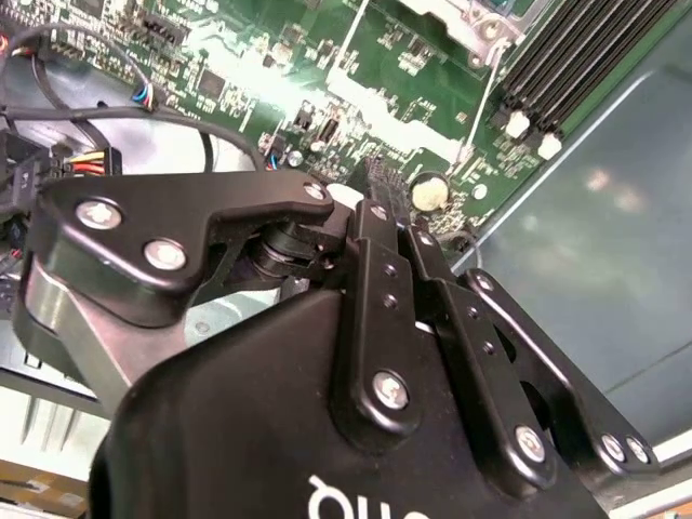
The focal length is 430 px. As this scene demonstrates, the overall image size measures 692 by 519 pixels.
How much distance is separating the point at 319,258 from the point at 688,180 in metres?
0.137

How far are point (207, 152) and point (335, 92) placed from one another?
0.256 feet

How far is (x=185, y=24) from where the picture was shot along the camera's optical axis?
19.2 cm

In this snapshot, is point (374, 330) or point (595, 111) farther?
point (595, 111)

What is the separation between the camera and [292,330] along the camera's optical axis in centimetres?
7.7

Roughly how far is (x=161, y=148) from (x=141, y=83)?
2.09 inches

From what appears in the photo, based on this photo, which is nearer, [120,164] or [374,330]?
[374,330]

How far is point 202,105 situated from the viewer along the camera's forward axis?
0.215 meters

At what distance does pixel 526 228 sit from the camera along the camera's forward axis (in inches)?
8.70

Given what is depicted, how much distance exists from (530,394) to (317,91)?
165 millimetres

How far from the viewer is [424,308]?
0.108 meters

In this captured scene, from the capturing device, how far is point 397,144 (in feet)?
0.734

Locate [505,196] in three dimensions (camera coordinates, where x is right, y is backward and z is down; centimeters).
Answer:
(9.1, -24.0, -3.5)

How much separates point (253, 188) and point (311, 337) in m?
0.044

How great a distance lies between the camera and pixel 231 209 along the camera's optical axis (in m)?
0.093

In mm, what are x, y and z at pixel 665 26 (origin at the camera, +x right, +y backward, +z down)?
(140, -184, -101)

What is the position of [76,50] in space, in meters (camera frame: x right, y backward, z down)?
(-0.126, -0.200, -0.098)

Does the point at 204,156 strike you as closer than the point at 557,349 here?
No

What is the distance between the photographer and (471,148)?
0.734 ft

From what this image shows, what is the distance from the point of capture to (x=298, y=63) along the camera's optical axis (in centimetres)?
20.1

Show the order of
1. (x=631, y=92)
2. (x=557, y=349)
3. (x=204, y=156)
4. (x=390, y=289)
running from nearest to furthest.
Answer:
(x=390, y=289)
(x=557, y=349)
(x=631, y=92)
(x=204, y=156)

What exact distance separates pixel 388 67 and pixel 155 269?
168 mm

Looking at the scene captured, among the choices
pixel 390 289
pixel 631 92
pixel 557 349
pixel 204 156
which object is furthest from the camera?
pixel 204 156
